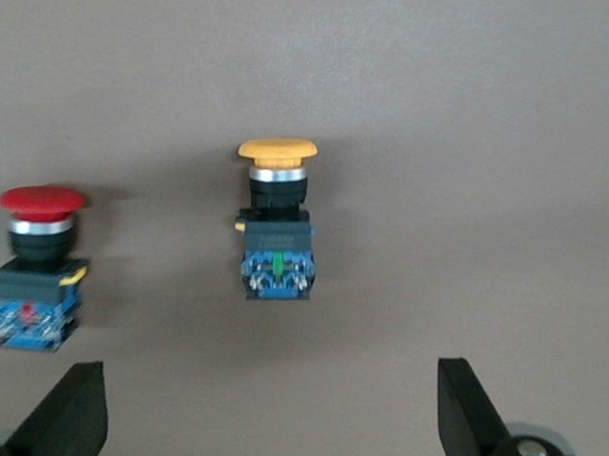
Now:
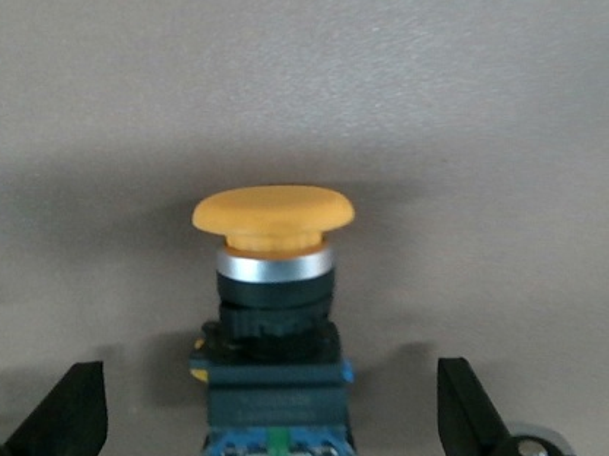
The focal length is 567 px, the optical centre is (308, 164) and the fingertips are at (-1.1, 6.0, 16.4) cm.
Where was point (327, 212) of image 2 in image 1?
[304, 148]
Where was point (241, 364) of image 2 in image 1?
[260, 221]
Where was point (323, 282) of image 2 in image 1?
[302, 183]
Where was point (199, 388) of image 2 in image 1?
[239, 237]
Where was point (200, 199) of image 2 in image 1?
[240, 142]
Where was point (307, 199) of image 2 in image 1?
[295, 142]
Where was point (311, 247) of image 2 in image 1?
[296, 166]
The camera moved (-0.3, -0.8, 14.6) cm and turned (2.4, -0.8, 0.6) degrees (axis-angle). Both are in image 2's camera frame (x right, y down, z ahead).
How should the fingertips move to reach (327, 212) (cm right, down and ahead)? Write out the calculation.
In image 1: (304, 148)
Lens distortion: small
With the camera's turn undone = (304, 148) rotated by (-2.4, 0.8, -0.6) degrees = (312, 172)
Shift in y = 172 - 212 = -40 px
Pixels from centre = 172 - 164 = 8 px
Depth = (focal length · move down - pixels from centre · move ahead) / shift = (567 · (-0.8) - 8 · 14.6) / (-40) = (-453.6 - 116.8) / (-40) = -570.4 / (-40) = 14.3 cm
Right of the camera = (x - centre x) · depth / focal length = (327 - 308) · 14.3 / 567 = 0.5 cm
Down from the camera = (y - centre y) · depth / focal length = (212 - 164) · 14.3 / 567 = 1.2 cm
From the fingertips = (right, down, depth) - fingertips = (0.5, 1.2, 14.3) - (-1.1, 6.0, 16.4) = (1.6, -4.8, -2.1) cm
If I closed now, would that point be between the fingertips? no
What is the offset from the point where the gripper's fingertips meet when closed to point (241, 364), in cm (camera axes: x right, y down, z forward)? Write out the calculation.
In image 1: (260, 221)
Lens distortion: small
With the camera's turn undone = (260, 221) rotated by (-2.4, 0.8, -0.6) degrees = (268, 245)
Shift in y = 245 - 364 = -119 px
Pixels from centre = 245 - 164 = 81 px
Depth = (focal length · move down - pixels from centre · move ahead) / shift = (567 · (-0.8) - 81 · 14.6) / (-119) = (-453.6 - 1182.6) / (-119) = -1636.2 / (-119) = 13.7 cm
Right of the camera = (x - centre x) · depth / focal length = (241 - 308) · 13.7 / 567 = -1.6 cm
Down from the camera = (y - centre y) · depth / focal length = (364 - 164) · 13.7 / 567 = 4.8 cm
From the fingertips = (right, down, depth) - fingertips = (-1.6, 4.8, 13.7) - (-1.1, 6.0, 16.4) = (-0.5, -1.2, -2.7) cm
If I closed now, would that point be between the fingertips? maybe
